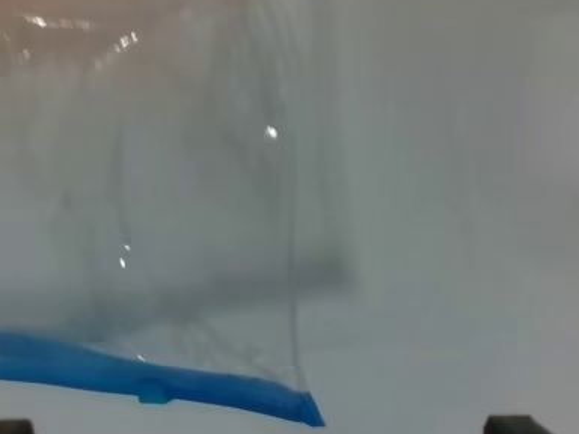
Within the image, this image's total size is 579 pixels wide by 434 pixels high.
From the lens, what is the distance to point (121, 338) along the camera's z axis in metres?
0.273

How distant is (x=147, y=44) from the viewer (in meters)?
0.262

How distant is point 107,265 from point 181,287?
0.029 metres

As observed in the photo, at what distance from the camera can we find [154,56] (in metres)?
0.261

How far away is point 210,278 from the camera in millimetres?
254

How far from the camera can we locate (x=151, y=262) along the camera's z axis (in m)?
0.265

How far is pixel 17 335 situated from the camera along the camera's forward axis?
0.297m

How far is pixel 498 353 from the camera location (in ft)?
0.698

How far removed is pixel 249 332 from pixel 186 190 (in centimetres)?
4.4

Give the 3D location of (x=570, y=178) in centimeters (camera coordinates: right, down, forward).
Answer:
(6.0, -0.8, 20.4)

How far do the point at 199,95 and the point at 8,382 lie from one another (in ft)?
0.400

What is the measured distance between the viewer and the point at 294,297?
0.240m

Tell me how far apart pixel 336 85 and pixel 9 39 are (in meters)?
0.119

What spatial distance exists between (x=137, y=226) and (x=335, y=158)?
2.67 inches

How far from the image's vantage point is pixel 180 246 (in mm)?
259

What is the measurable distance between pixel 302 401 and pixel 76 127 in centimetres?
10.9

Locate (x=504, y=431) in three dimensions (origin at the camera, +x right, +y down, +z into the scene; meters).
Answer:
(0.025, 0.025, 0.110)

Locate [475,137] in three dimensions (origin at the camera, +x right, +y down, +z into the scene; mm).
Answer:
(42, -18, 214)
